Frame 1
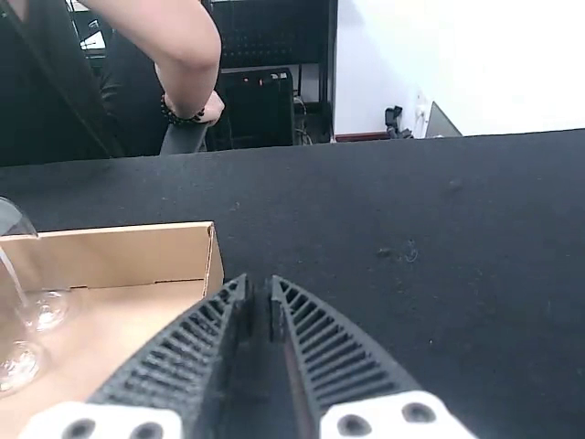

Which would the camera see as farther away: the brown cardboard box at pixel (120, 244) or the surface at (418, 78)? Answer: the surface at (418, 78)
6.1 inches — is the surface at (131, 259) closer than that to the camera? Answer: no
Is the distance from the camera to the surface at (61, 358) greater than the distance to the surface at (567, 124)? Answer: no
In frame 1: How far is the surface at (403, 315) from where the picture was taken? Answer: 10.3 inches
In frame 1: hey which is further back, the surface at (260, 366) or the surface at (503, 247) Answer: the surface at (503, 247)
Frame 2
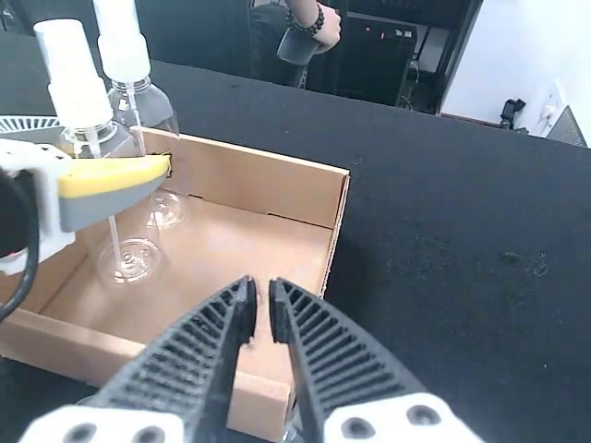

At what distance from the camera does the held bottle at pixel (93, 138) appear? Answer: 7.8 inches
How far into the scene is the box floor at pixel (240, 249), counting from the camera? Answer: 10.8 inches
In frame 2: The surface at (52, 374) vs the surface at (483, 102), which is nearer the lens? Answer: the surface at (52, 374)
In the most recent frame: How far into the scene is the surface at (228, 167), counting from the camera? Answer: 10.9 inches
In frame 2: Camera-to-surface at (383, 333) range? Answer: 9.4 inches
